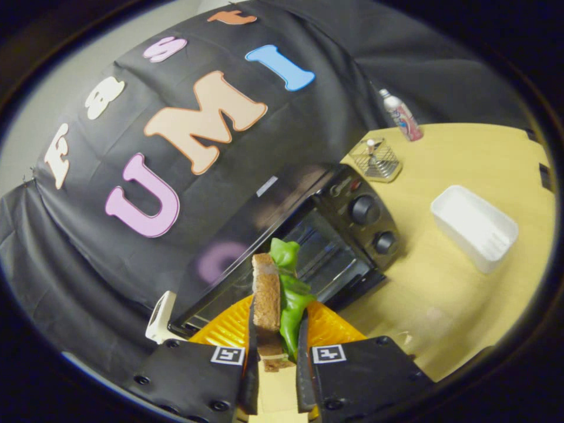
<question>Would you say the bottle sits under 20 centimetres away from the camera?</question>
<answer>no</answer>
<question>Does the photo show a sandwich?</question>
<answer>yes</answer>
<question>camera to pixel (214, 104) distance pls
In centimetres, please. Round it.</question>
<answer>56 centimetres</answer>
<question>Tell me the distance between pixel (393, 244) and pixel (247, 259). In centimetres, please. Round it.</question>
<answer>19 centimetres</answer>
